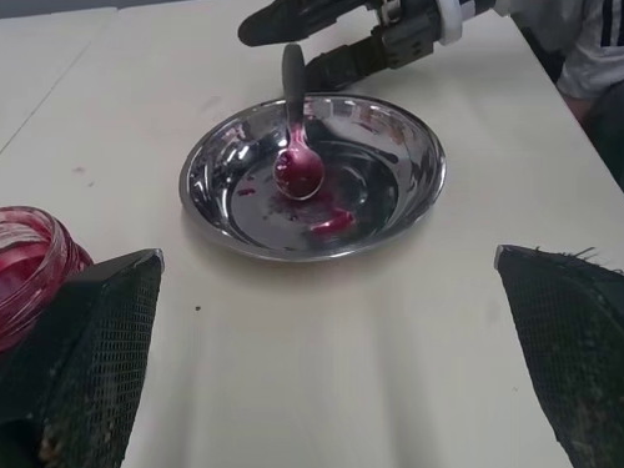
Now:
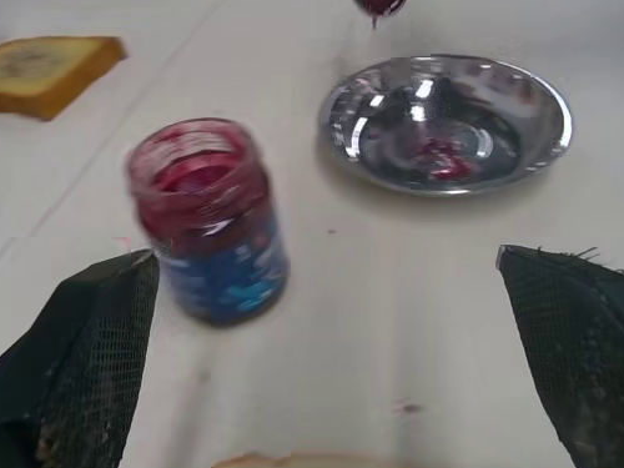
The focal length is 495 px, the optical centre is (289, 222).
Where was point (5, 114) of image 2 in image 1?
out of view
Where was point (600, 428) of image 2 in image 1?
on the gripper
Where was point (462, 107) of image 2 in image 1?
[337, 152]
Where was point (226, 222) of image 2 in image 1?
hidden
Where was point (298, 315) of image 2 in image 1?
[157, 415]
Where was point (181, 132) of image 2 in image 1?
out of view
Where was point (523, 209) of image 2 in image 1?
[402, 257]
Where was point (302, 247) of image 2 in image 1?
[165, 328]
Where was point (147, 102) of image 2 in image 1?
[7, 164]
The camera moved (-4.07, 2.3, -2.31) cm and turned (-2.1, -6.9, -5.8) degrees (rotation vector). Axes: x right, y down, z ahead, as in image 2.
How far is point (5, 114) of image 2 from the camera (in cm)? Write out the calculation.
Same point in image 1: out of view, so can't triangulate
Depth ≈ 42.2 cm
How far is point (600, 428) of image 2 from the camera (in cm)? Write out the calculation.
Same point in image 1: it moves with the camera, so can't triangulate
Depth ≈ 7.0 cm
